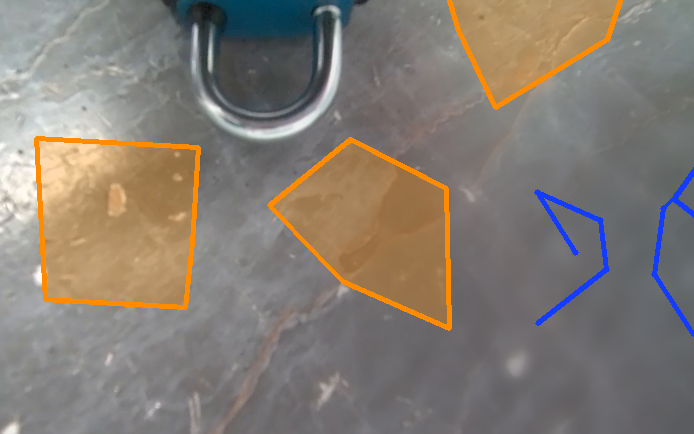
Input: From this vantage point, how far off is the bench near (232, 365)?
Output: I'd estimate 0.075 meters.
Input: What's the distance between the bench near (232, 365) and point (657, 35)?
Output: 0.141 meters or so.
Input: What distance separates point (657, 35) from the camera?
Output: It's roughly 0.129 meters from the lens.
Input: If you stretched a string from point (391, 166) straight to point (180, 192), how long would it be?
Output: 0.048 meters or so.
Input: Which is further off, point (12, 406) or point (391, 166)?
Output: I'd go with point (391, 166).
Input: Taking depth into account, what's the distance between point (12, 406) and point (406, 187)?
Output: I get 0.087 meters.
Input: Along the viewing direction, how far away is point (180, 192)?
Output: Point (180, 192) sits about 0.079 meters away.
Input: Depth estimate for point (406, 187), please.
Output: Close to 0.094 meters.
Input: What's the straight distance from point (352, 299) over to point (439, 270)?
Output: About 0.021 meters, straight-line.
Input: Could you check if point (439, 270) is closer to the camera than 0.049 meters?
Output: No
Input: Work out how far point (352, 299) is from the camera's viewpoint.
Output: 0.085 meters.
